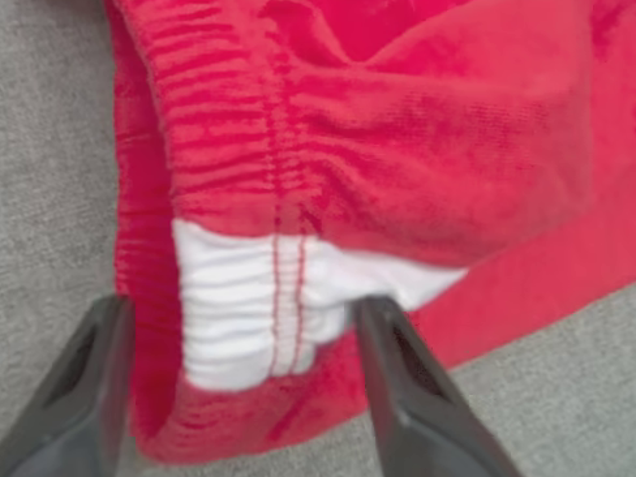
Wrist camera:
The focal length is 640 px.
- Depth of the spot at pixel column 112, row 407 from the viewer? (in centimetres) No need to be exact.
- Close to 8 cm.
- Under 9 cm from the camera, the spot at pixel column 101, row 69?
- No.
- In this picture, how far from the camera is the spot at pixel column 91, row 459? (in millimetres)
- The spot at pixel column 91, row 459 sits about 77 mm away.
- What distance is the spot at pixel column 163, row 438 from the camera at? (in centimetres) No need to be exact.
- Estimated at 11 cm.
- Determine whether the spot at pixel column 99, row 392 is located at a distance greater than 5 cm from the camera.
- Yes.
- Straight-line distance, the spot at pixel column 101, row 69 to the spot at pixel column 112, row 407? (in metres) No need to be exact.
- It comes to 0.08 m.
